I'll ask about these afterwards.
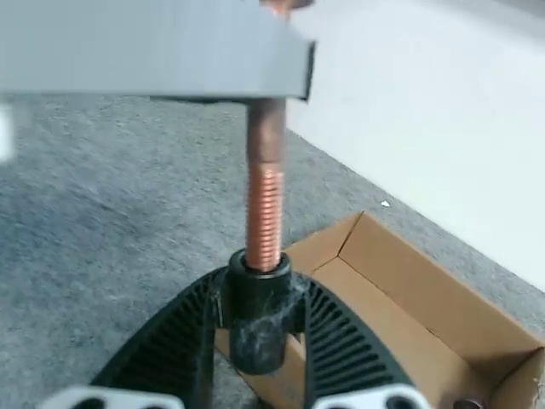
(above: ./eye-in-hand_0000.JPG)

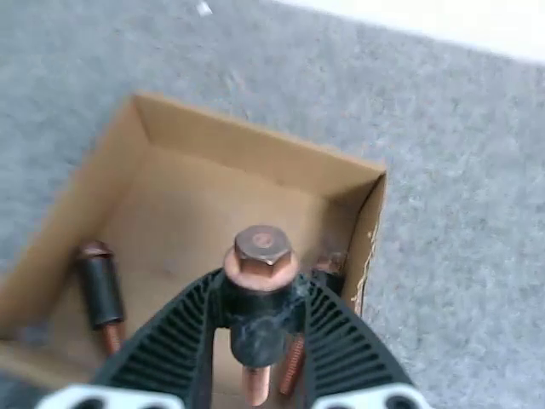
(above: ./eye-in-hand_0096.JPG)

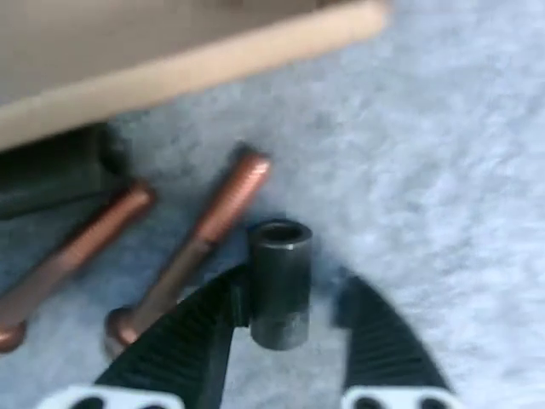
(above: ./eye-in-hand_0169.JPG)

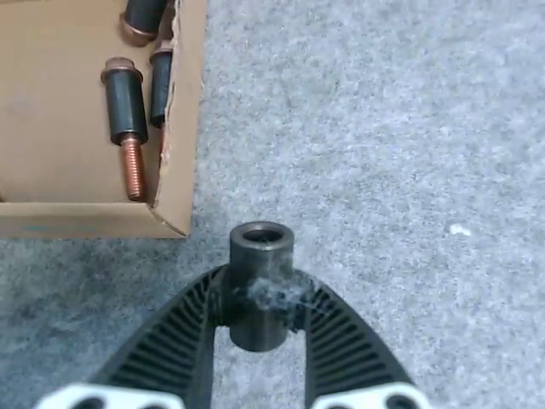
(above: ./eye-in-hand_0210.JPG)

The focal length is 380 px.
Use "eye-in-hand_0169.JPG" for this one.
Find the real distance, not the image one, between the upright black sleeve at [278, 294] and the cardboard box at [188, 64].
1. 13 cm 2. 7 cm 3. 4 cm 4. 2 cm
2
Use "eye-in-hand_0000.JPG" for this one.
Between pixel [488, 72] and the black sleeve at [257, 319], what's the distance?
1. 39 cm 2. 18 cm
1
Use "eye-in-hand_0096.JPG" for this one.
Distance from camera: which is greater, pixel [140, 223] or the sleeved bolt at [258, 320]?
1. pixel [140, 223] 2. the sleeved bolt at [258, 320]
1
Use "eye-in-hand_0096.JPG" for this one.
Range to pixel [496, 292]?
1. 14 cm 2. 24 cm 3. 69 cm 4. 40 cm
2
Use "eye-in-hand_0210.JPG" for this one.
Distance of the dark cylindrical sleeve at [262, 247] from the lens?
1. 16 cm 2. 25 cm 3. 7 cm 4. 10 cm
4
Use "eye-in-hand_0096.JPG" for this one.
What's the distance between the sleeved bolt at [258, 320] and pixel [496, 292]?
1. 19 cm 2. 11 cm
1
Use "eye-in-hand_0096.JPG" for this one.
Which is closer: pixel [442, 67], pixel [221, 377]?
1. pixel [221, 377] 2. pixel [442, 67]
1
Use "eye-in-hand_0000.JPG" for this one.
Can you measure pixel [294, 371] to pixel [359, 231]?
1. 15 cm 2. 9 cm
1
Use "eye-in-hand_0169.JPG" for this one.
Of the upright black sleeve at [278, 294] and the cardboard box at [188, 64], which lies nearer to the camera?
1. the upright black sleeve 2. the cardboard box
2
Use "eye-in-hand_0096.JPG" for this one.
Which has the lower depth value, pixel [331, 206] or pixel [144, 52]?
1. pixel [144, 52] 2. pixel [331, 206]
2
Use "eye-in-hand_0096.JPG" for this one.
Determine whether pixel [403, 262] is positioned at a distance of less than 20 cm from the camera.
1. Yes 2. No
2
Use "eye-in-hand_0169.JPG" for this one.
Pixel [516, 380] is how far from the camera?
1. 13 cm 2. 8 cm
1
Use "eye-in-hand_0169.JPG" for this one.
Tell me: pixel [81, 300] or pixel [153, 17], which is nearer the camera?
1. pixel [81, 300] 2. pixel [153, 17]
2
